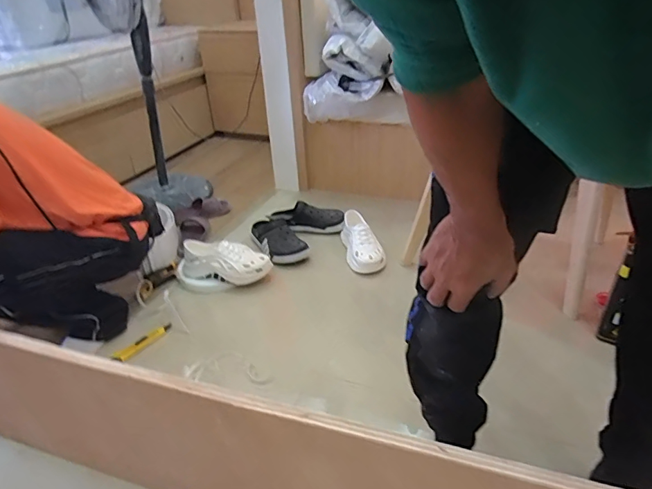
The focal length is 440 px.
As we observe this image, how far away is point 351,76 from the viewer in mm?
1437

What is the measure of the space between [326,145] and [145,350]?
0.971 m

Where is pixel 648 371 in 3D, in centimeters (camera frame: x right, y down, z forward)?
(41.8, 16.5, 58.1)

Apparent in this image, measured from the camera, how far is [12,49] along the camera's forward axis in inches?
74.05

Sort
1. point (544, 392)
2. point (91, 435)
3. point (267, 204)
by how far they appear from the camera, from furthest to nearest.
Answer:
point (267, 204)
point (544, 392)
point (91, 435)

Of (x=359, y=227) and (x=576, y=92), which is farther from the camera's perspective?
(x=359, y=227)

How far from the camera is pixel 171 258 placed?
144.3 cm

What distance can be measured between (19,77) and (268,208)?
0.945 meters

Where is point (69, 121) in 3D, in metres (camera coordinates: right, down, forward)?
(-0.955, -0.458, 1.635)

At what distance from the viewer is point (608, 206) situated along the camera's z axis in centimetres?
129.4

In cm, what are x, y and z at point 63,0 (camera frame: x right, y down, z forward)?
(-116.5, -108.4, 194.7)

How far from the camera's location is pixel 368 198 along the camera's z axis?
1.652m

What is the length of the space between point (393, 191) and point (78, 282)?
1.061 meters

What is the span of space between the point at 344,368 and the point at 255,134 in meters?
1.395

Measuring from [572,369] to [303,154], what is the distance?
1.127m

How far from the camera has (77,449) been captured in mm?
805

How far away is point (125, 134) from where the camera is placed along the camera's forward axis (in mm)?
1853

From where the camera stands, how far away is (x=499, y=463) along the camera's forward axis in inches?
18.10

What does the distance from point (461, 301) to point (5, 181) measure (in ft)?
2.836

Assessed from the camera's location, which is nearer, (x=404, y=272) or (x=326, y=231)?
(x=404, y=272)

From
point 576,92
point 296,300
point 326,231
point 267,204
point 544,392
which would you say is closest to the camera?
point 576,92

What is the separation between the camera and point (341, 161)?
5.448 feet

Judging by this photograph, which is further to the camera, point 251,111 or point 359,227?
point 251,111
